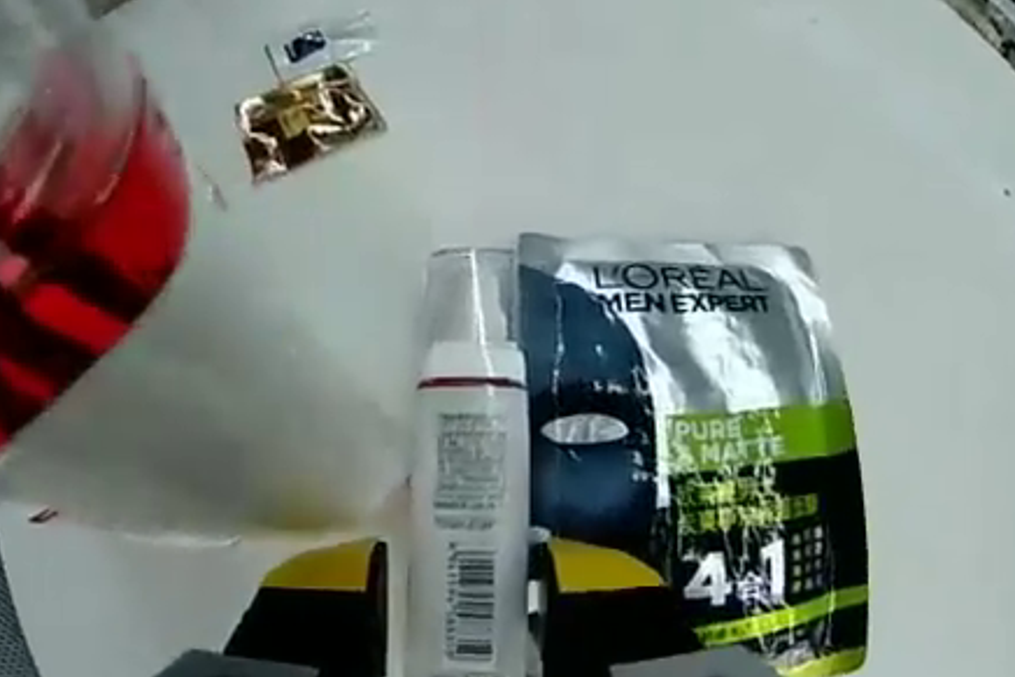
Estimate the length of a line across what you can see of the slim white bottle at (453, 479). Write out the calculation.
Actual size ≈ 2.8 cm
Opposite edges: (410, 478), (529, 481)
Apparent size = √((529 − 410)² + (481 − 478)²) = 119 px
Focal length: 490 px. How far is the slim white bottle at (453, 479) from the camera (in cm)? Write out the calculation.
Distance = focal length × actual size ÷ apparent size = 490 × 2.8 ÷ 119 = 11.5 cm
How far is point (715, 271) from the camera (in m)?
0.158
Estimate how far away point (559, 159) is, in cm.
18.6
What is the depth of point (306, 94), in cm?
21.8
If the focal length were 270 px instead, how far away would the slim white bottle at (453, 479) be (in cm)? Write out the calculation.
Distance = focal length × actual size ÷ apparent size = 270 × 2.8 ÷ 119 = 6.4 cm
